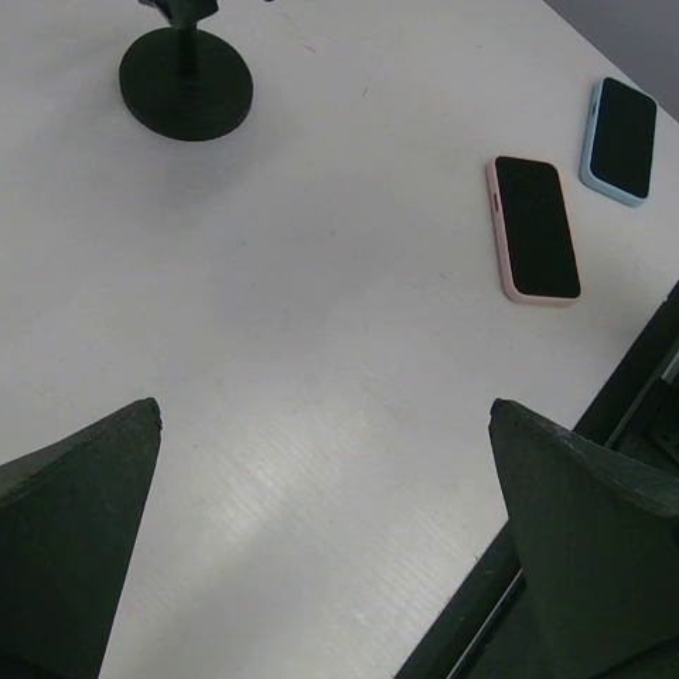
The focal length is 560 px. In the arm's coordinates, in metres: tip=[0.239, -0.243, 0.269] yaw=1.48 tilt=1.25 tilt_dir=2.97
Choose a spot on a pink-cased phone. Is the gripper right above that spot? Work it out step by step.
Pink-cased phone: at (514, 293)
Spot straight below the gripper: (240, 499)
Offset right in the picture ≈ 0.227 m
Offset up in the picture ≈ 0.177 m
Picture right, in the arm's axes = (cos(yaw), sin(yaw)) = (cos(1.48), sin(1.48)) = (0.091, 0.996)
Picture up, in the arm's axes = (-sin(yaw), cos(yaw)) = (-0.996, 0.091)
Move = offset right × picture right + offset up × picture up = 0.227 × (0.091, 0.996) + 0.177 × (-0.996, 0.091) = (-0.156, 0.242) m
Goal = tip + move = (0.239, -0.243) + (-0.156, 0.242) = (0.083, -0.001) m
Distance to move = √((-0.156)² + 0.242²) = 0.288 m
Lined up (within 0.02 m)? 0.288 ≥ 0.02, so no
